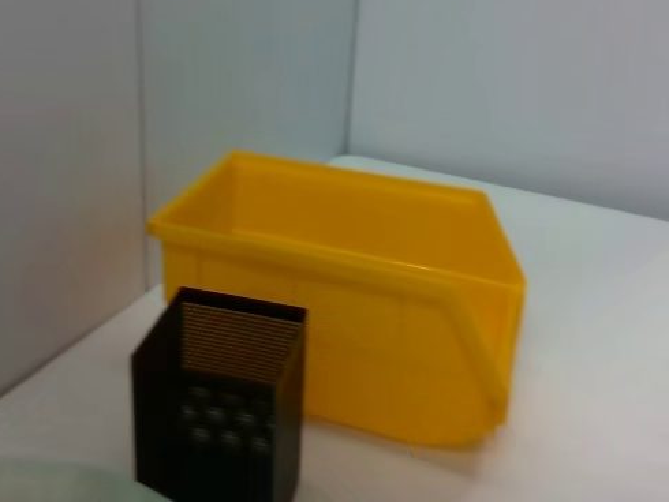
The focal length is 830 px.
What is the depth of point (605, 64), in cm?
84.3
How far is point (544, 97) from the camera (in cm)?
88.0
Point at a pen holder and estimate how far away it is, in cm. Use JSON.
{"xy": [225, 419], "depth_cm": 38.8}
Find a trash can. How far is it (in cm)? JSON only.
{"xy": [342, 298], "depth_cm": 47.6}
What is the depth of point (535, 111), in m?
0.89
